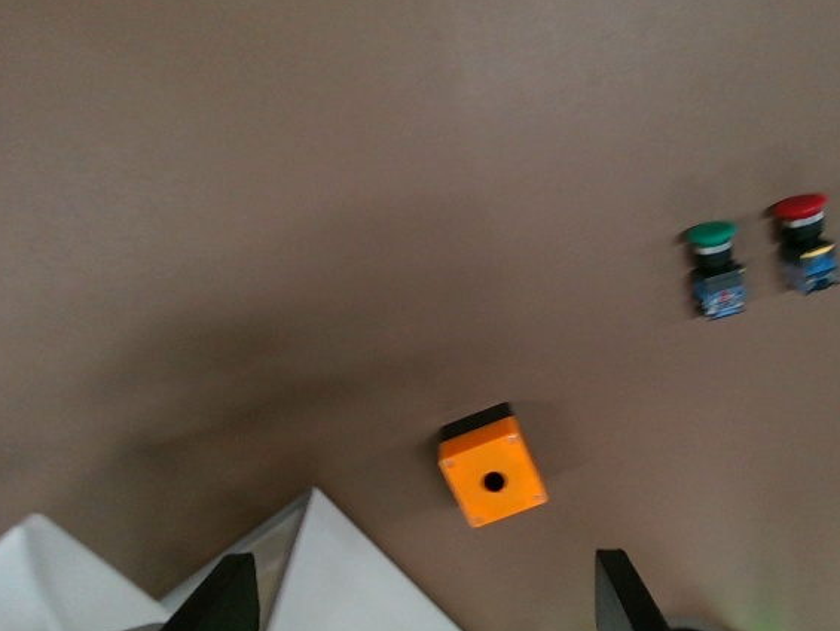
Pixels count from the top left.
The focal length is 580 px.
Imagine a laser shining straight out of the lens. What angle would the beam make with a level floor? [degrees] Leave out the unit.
73

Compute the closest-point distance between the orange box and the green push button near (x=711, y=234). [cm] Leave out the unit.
21.0

